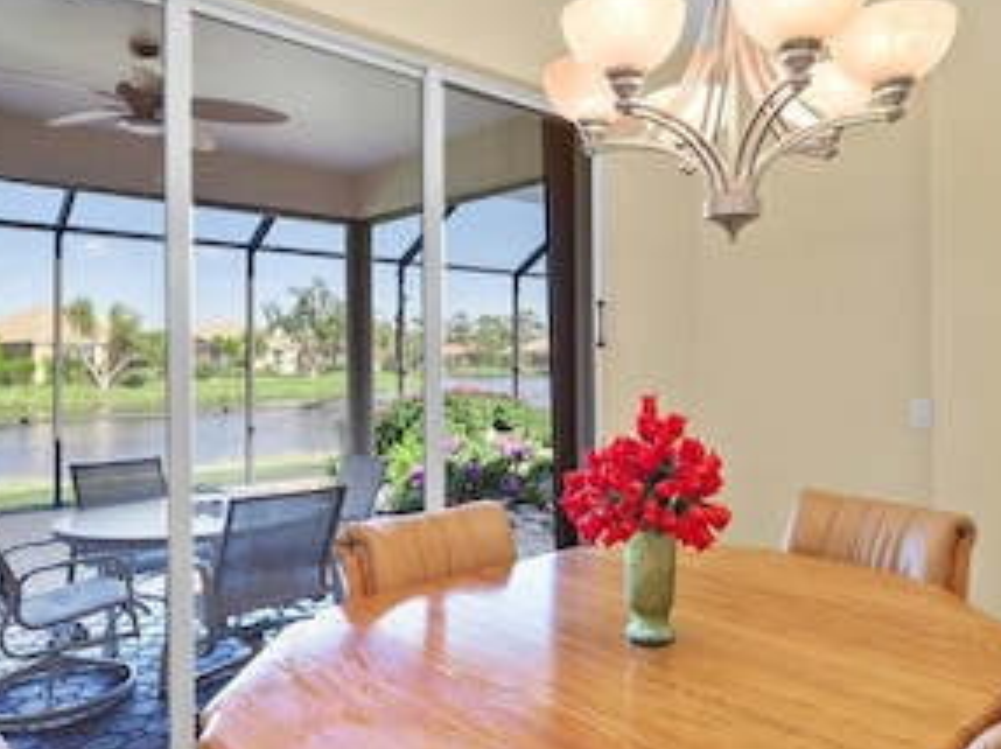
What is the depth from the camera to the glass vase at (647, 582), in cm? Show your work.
Edges: (651, 532), (651, 647)
Actual size across the line of sight ≈ 23.0 cm
Size in pixels = 647 − 532 = 115 px
Focal length ≈ 830 px
Distance from the camera = focal length × actual size / size in pixels = 830 × 23.0 / 115 = 166.0 cm
